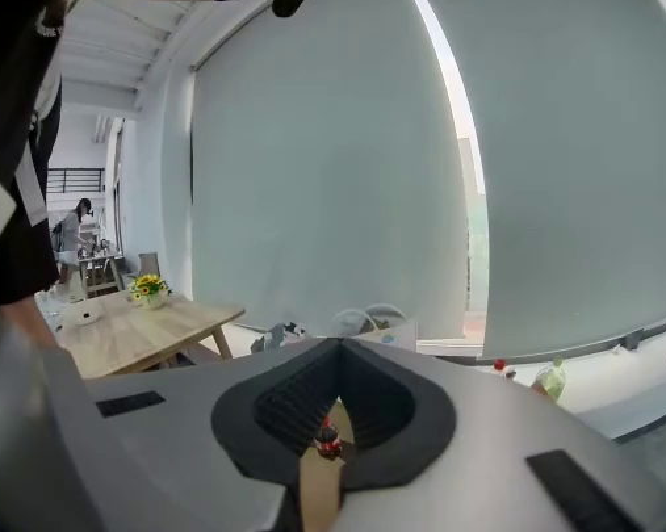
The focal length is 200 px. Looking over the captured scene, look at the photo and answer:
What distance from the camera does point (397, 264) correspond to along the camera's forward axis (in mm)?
713

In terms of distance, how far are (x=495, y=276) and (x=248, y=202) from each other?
3.712 feet

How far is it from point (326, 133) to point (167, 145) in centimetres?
127.8

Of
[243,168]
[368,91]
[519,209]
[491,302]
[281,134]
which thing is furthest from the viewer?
[243,168]

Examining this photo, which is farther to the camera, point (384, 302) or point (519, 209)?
point (384, 302)

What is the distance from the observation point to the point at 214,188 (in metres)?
1.11

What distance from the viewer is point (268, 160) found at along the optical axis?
0.88 m

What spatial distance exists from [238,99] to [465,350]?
1755 mm

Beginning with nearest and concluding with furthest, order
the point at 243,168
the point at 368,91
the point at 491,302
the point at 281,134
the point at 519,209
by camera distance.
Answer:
the point at 519,209 → the point at 491,302 → the point at 368,91 → the point at 281,134 → the point at 243,168

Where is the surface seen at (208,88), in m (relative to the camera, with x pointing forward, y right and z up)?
(1.054, -1.008, 1.353)

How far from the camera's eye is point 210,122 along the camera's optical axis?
1067 millimetres

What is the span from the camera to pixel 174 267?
124.4 cm

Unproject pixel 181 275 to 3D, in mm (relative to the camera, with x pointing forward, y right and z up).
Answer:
(1297, -1125, -92)

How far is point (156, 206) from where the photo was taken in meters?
1.16

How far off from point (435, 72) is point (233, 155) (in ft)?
3.63

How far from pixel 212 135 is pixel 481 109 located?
1517 millimetres

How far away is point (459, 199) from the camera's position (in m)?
0.57

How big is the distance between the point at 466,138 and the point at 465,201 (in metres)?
0.22

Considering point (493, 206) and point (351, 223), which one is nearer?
point (493, 206)

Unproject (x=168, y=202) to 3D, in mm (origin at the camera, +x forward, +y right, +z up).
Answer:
(1157, -1188, 421)

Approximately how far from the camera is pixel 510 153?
0.42 meters

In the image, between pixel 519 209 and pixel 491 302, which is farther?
pixel 491 302

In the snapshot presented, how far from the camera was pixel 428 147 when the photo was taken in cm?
57.2
